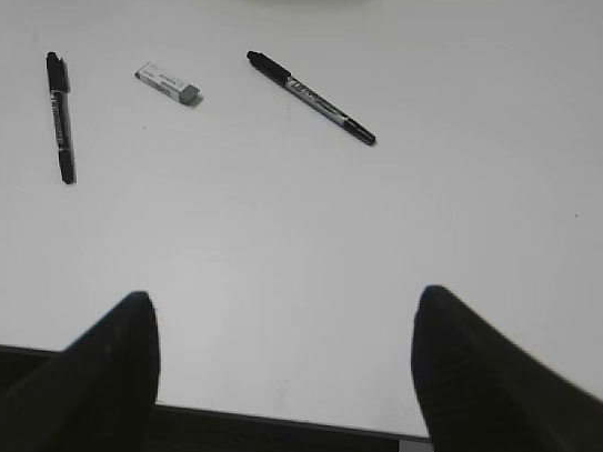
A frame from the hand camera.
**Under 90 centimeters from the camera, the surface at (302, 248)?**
Yes.

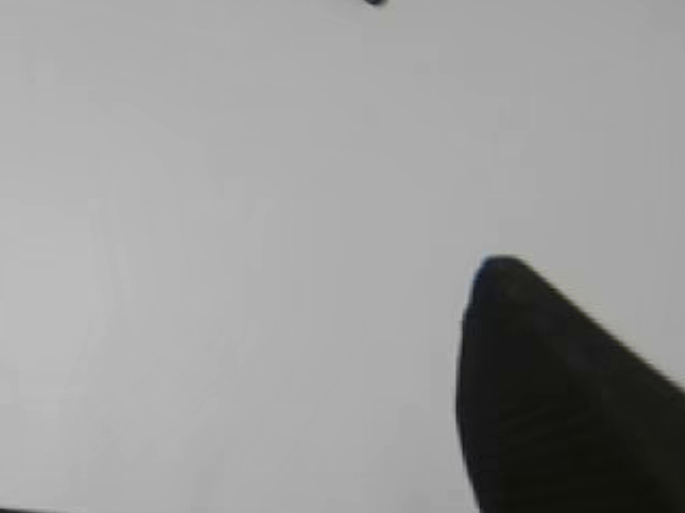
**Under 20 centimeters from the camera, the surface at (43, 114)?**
No.

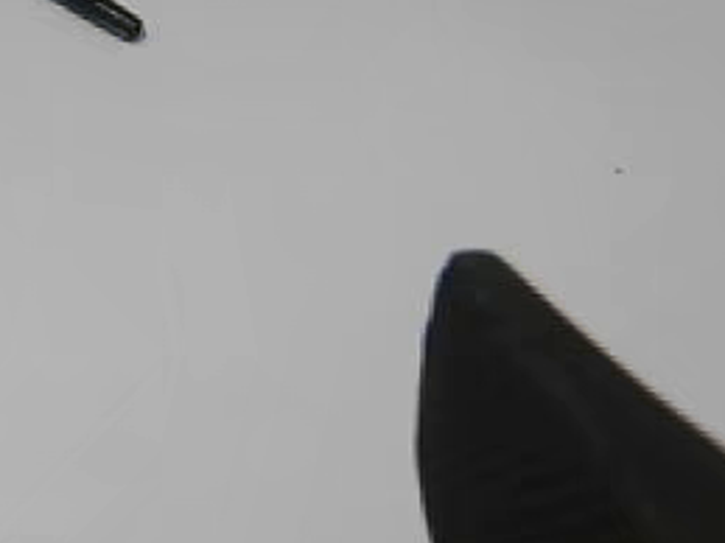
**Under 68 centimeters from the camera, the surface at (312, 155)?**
Yes.

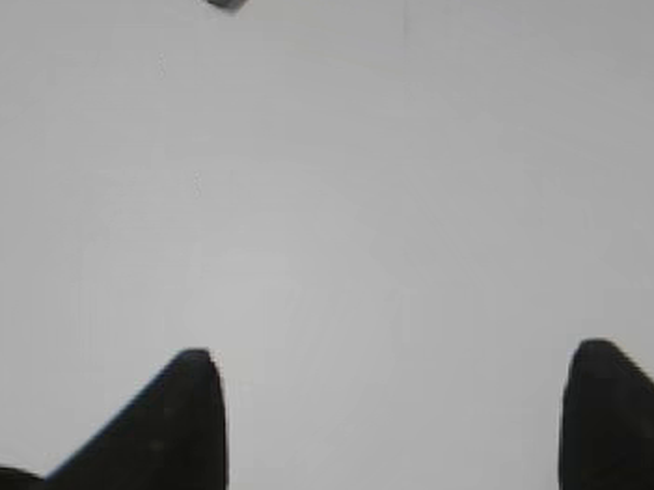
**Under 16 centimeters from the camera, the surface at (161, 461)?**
Yes.

